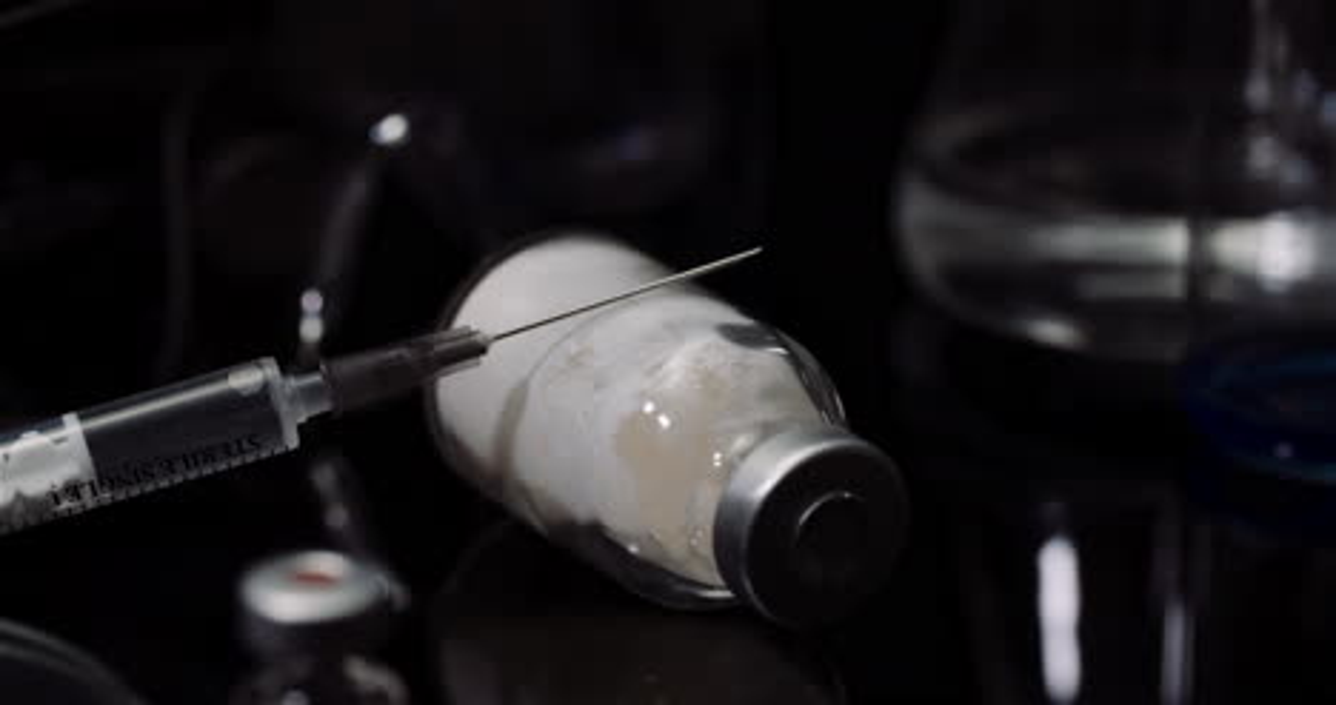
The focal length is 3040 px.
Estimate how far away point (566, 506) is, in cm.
32.1
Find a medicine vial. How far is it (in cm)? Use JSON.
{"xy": [669, 438], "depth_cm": 30.8}
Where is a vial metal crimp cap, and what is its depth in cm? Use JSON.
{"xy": [812, 526], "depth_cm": 30.3}
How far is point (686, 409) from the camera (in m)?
0.308
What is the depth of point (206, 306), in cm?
37.9
